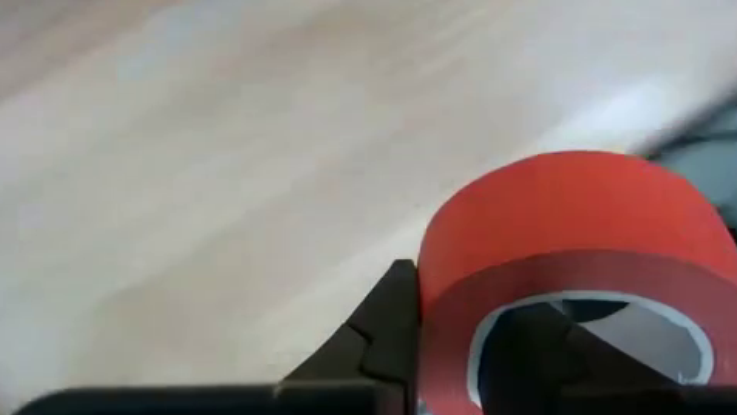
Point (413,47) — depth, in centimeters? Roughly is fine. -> 16 cm
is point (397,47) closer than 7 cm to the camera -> no
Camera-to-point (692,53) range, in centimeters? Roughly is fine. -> 21 cm
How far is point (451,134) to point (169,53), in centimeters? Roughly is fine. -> 10 cm
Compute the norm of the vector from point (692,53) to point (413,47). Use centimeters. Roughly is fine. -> 14 cm
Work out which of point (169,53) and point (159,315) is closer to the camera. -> point (169,53)
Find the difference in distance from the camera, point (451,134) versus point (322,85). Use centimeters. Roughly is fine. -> 3 cm
